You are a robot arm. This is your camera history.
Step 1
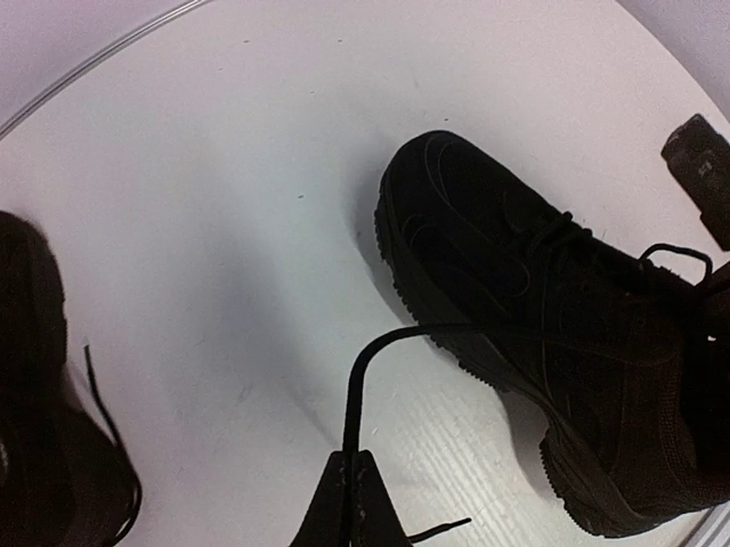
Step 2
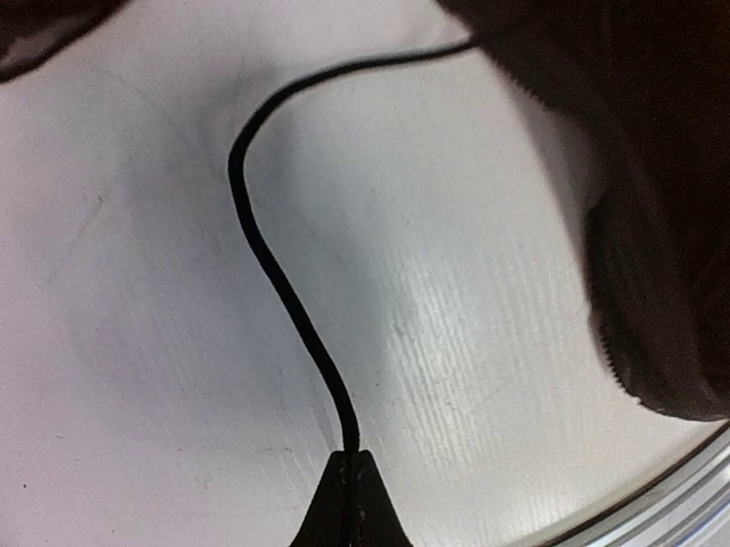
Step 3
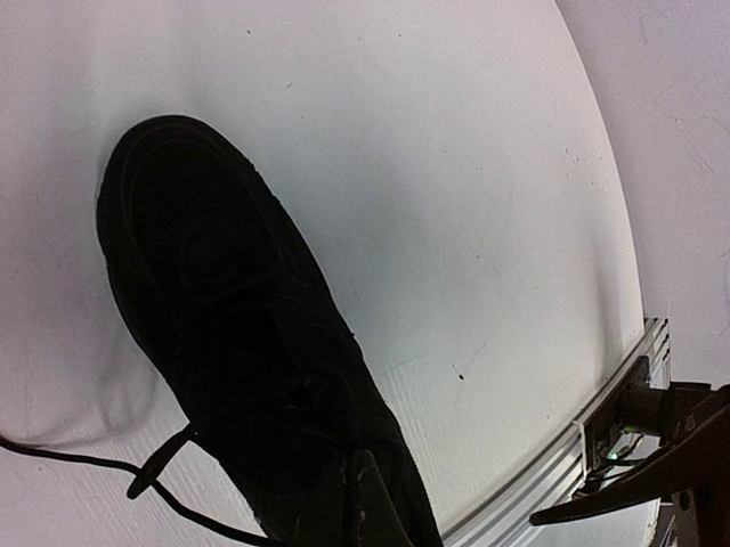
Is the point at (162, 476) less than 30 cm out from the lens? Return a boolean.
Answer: True
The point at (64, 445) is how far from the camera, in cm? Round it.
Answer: 16 cm.
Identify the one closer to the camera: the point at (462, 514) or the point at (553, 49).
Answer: The point at (462, 514).
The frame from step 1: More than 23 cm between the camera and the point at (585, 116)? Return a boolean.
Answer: True
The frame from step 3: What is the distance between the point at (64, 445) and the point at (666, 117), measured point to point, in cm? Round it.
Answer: 74 cm.
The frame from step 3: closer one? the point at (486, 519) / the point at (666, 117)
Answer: The point at (486, 519).
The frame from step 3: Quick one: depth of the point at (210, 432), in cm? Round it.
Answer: 13 cm.
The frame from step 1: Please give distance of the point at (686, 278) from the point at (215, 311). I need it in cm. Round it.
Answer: 38 cm.
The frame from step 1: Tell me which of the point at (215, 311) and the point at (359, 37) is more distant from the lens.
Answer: The point at (359, 37).
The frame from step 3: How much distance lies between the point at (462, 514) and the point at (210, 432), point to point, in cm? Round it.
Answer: 26 cm.
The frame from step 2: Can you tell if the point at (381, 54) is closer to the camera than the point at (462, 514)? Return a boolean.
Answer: True
